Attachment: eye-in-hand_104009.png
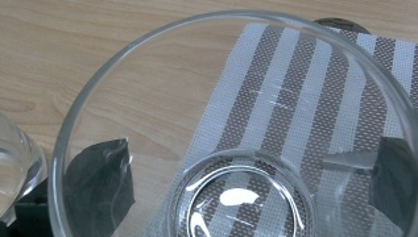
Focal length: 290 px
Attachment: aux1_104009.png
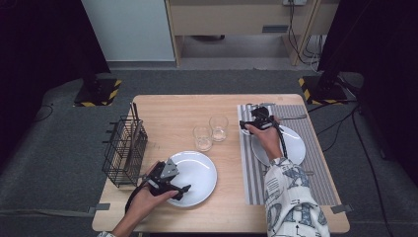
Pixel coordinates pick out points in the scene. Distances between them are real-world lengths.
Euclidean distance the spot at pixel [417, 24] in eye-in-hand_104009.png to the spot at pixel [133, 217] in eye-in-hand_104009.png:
20.6 centimetres
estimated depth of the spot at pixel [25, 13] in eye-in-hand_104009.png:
22.7 centimetres
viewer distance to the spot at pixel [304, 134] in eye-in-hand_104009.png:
14.7 centimetres
